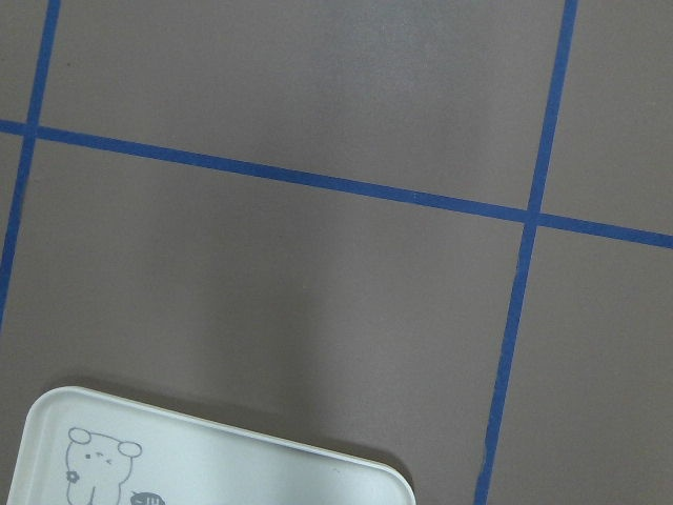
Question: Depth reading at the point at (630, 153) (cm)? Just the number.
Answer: 37.3

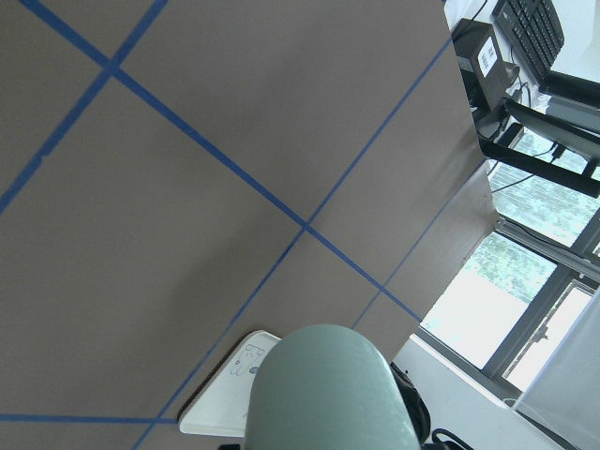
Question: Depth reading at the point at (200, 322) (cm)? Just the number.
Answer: 69.3

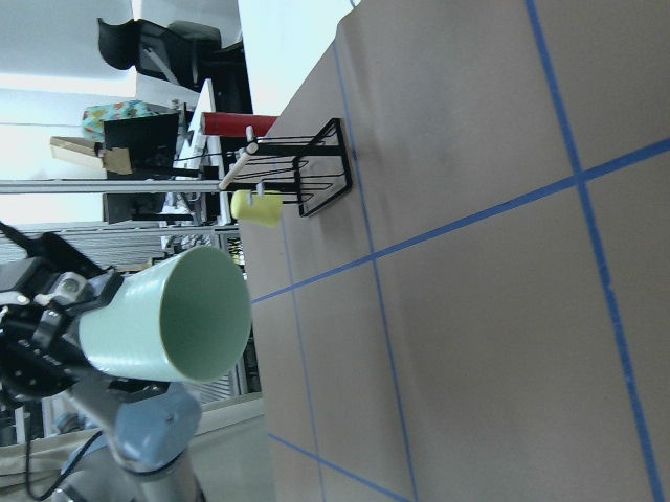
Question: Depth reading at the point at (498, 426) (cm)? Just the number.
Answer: 59.1

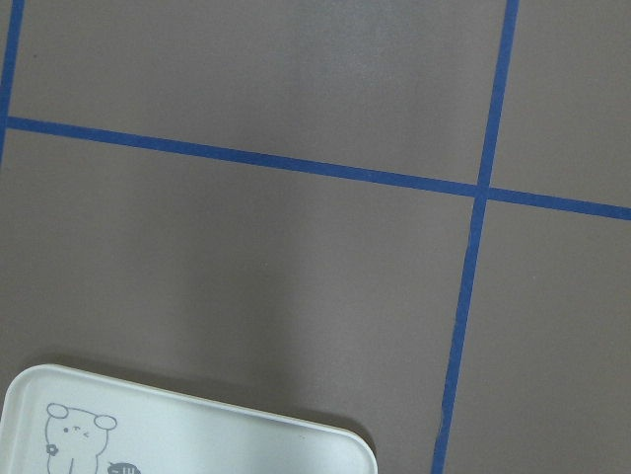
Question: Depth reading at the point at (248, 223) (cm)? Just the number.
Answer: 37.4

